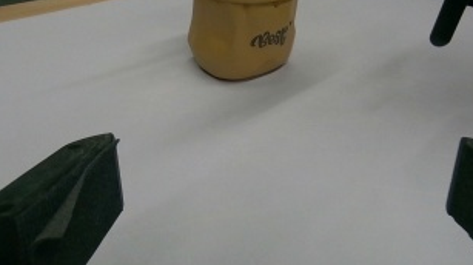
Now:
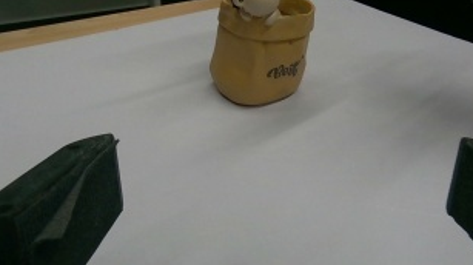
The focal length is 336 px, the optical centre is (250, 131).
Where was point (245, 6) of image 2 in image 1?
out of view
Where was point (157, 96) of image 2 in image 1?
[130, 73]
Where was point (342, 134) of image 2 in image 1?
[338, 108]
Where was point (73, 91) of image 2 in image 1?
[34, 72]
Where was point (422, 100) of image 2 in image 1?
[427, 69]
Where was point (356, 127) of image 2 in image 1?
[354, 99]
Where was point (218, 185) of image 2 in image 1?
[194, 170]
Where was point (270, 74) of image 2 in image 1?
[254, 43]
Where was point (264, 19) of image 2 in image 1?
out of view
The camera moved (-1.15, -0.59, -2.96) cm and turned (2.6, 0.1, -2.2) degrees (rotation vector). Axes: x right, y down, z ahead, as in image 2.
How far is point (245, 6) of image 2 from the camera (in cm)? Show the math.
In image 1: out of view, so can't triangulate
Estimated depth ≈ 23.2 cm
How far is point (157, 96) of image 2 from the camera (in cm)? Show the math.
In image 1: (130, 73)
Lens distortion: small
Corrected for the turn = (130, 73) rotated by (-2.6, -0.1, 2.2) degrees = (132, 84)
Shift in x = 132 - 157 = -25 px
Pixels from centre = 132 - 250 = -118 px
Depth = (focal length * move right - pixels from centre * move ahead) / shift = (336 * (-1.15) - (-118) * (-2.96)) / (-25) = (-386.4 - 349.28) / (-25) = -735.68 / (-25) = 29.4 cm
